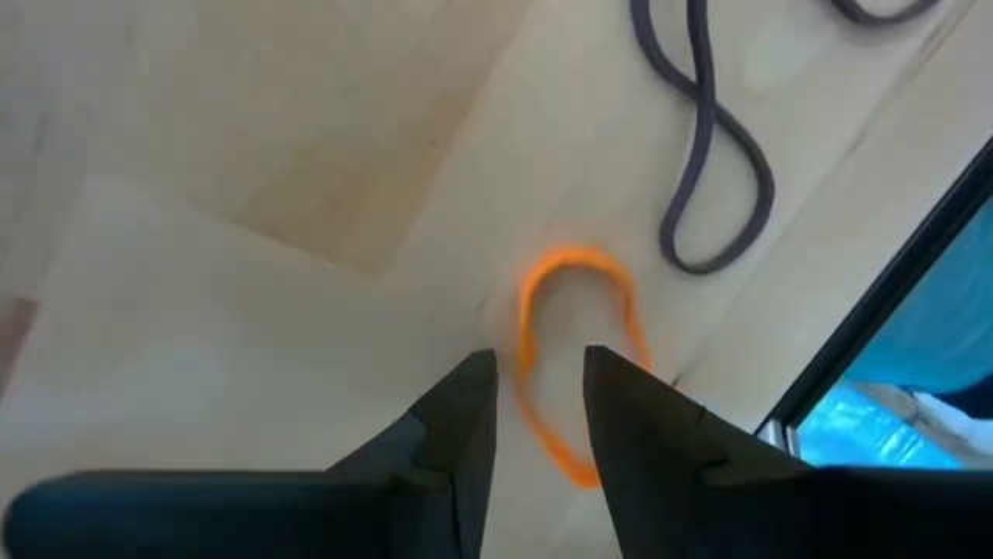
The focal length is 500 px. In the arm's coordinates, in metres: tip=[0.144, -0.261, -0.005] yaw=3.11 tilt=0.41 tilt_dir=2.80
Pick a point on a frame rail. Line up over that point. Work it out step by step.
Frame rail: pixel (869, 295)
Going straight down, the gripper lands at: (536, 359)
Gap right in the picture ≈ 0.114 m
Gap up in the picture ≈ -0.007 m (measured in the arm's xy plane; from this camera angle, the point appears above the landing spot)
Picture right, in the arm's axes = (cos(yaw), sin(yaw)) = (cos(3.11), sin(3.11)) = (-1.000, 0.032)
Picture up, in the arm's axes = (-sin(yaw), cos(yaw)) = (-0.032, -1.000)
Move = gap right × picture right + gap up × picture up = 0.114 × (-1.000, 0.032) + (-0.007) × (-0.032, -1.000) = (-0.114, 0.011) m
Goal = tip + move = (0.144, -0.261) + (-0.114, 0.011) = (0.030, -0.250) m
Length of the move = √((-0.114)² + 0.011²) = 0.115 m
Lined up already (within 0.02 m)? 0.115 ≥ 0.02, so no
